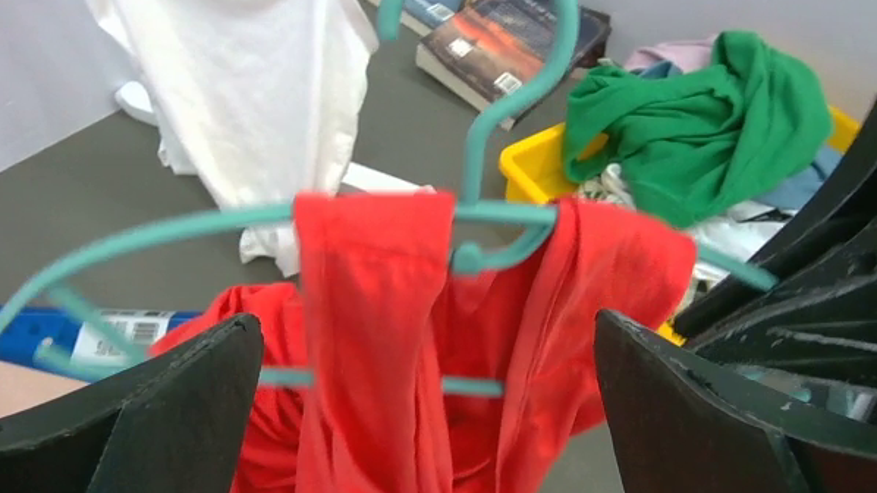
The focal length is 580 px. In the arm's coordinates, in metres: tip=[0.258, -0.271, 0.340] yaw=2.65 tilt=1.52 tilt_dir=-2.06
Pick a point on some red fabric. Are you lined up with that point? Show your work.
Red fabric: pixel (370, 471)
Spot straight below the gripper: (411, 477)
Error right in the image ≈ -0.019 m
Error up in the image ≈ 0.006 m
Image right, in the arm's axes = (cos(yaw), sin(yaw)) = (cos(2.65), sin(2.65)) = (-0.882, 0.472)
Image up, in the arm's axes = (-sin(yaw), cos(yaw)) = (-0.472, -0.882)
Move = error right * image right + error up * image up = -0.019 * (-0.882, 0.472) + 0.006 * (-0.472, -0.882) = (0.014, -0.014) m
Target = tip + move = (0.258, -0.271) + (0.014, -0.014) = (0.272, -0.285) m
Distance to move = sqrt(0.014^2 + (-0.014)^2) = 0.01980 m
Lined up (within 0.02 m)? 0.01980 < 0.02, so yes
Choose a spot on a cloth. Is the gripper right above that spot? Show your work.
Cloth: pixel (704, 140)
Spot straight below the gripper: (411, 477)
Error right in the image ≈ 0.251 m
Error up in the image ≈ 0.307 m
Image right, in the arm's axes = (cos(yaw), sin(yaw)) = (cos(2.65), sin(2.65)) = (-0.882, 0.472)
Image up, in the arm's axes = (-sin(yaw), cos(yaw)) = (-0.472, -0.882)
Move = error right * image right + error up * image up = 0.251 * (-0.882, 0.472) + 0.307 * (-0.472, -0.882) = (-0.366, -0.152) m
Target = tip + move = (0.258, -0.271) + (-0.366, -0.152) = (-0.108, -0.423) m
Distance to move = sqrt((-0.366)^2 + (-0.152)^2) = 0.396 m
Lined up (within 0.02 m)? 0.396 >= 0.02, so no
